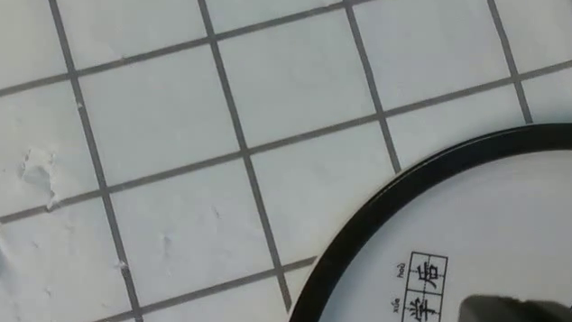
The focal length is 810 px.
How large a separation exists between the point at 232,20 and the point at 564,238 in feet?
0.418

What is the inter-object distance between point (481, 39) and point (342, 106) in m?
0.053

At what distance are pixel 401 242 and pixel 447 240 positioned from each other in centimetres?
1.5

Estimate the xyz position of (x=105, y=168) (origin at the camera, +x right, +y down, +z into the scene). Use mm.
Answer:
(-57, 2, 255)

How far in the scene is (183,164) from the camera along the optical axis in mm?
259

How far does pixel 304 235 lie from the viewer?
264 millimetres

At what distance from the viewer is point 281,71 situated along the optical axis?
0.877 ft

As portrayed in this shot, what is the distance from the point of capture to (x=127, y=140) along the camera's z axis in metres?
0.257

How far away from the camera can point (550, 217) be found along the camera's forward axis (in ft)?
0.884

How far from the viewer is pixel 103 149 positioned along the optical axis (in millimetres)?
256

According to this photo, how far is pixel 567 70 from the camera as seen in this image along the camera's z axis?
0.928ft

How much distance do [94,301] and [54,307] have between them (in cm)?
1.2

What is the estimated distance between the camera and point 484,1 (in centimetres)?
28.0

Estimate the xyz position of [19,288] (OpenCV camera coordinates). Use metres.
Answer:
(-0.083, 0.040, 0.248)

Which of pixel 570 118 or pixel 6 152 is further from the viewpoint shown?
pixel 570 118

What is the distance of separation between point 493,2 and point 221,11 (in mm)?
92

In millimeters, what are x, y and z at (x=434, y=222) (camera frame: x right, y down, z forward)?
(46, 19, 261)

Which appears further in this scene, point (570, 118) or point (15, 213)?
point (570, 118)

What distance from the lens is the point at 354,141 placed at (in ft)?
0.883

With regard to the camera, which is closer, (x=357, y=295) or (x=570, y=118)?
(x=357, y=295)

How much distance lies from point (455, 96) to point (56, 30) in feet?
0.435
